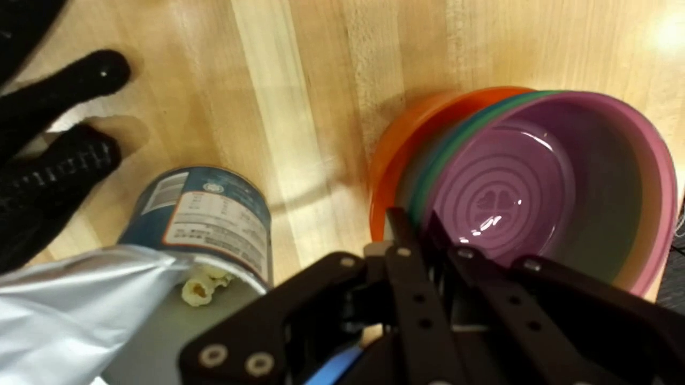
range to the spot at (199, 147) (m) = 0.210
the black glove at (48, 186) distance to camera (m) = 0.178
distance camera to the tabletop at (331, 64) (m) = 0.204
